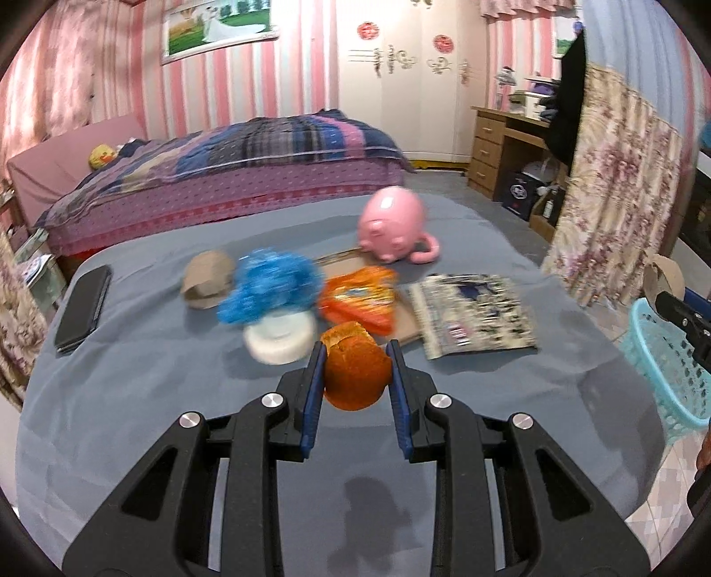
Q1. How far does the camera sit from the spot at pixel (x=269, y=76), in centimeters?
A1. 215.0 cm

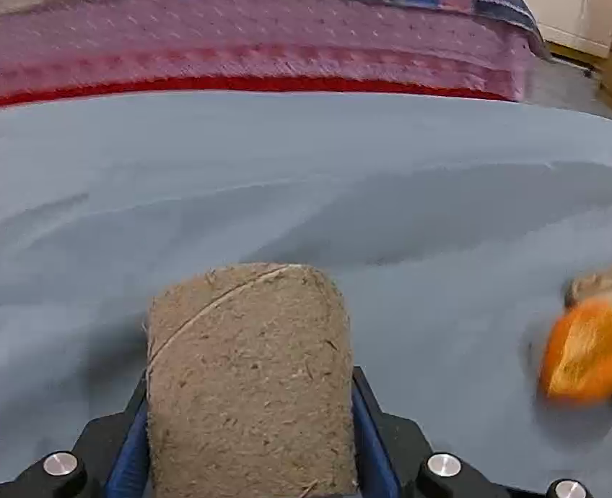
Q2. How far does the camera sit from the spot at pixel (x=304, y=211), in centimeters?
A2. 17.9 cm

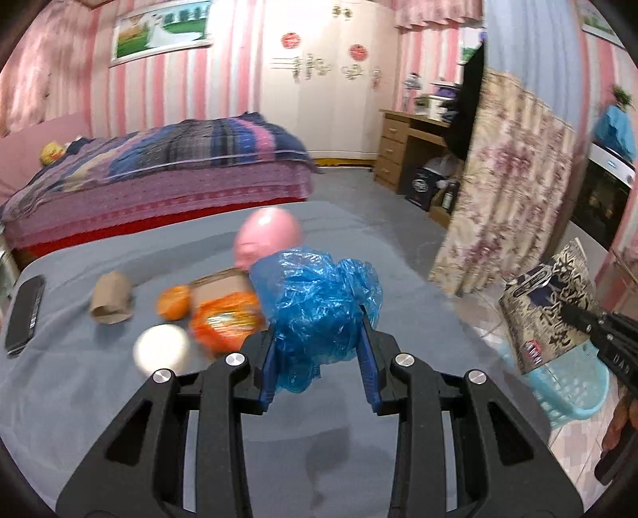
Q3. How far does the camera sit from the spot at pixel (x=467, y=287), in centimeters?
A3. 96.6 cm

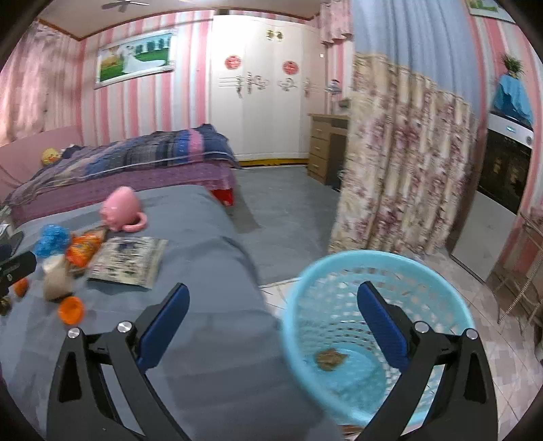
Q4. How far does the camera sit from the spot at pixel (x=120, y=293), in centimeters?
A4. 20.4 cm

